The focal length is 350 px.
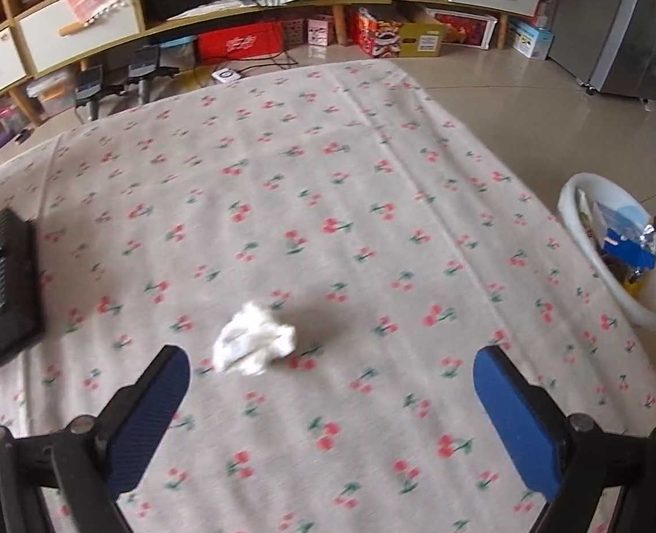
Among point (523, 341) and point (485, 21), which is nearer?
point (523, 341)

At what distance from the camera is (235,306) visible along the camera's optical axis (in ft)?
0.64

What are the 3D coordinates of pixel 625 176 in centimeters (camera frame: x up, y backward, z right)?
(27.4, -79.7, 95.3)

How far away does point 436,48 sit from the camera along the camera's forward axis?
1027mm

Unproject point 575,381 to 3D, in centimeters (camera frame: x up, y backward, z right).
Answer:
(-7.3, -17.0, 15.3)

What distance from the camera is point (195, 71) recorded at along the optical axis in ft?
3.05

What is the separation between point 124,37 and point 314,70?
0.83 metres

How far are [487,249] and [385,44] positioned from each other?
3.402 feet

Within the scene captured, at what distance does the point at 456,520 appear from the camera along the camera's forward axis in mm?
133

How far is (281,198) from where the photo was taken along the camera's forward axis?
0.24m

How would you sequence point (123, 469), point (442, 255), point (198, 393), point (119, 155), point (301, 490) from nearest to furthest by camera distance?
point (123, 469) → point (301, 490) → point (198, 393) → point (442, 255) → point (119, 155)

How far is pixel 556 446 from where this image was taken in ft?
0.19

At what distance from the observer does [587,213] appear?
0.28 m

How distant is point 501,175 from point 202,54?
1038 millimetres

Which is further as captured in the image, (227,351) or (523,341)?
(523,341)

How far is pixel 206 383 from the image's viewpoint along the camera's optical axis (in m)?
0.17

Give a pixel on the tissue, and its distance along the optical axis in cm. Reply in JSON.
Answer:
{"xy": [253, 339], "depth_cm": 16.8}

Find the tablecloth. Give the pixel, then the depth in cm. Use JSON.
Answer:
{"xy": [345, 190], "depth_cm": 24.3}

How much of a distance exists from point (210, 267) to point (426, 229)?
0.14m
